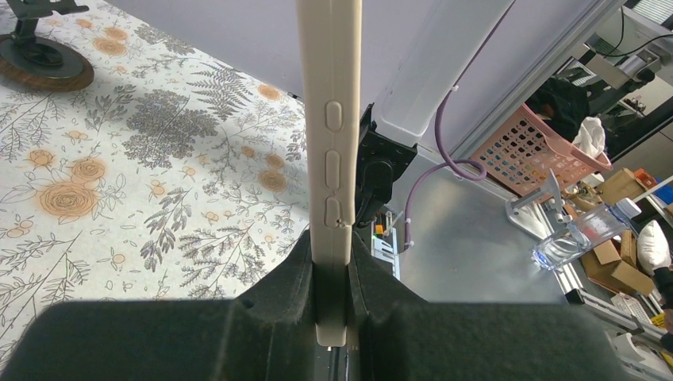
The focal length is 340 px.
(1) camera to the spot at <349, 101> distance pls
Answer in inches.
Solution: Around 3.1 inches.
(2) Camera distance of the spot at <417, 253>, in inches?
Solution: Roughly 19.9 inches.
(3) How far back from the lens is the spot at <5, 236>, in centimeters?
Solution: The depth is 27.1 centimeters.
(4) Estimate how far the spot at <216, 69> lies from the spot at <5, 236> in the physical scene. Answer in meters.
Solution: Best guess: 0.390 meters.
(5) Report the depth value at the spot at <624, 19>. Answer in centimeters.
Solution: Maybe 71.0 centimeters.
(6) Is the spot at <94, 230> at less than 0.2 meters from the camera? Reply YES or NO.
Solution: NO
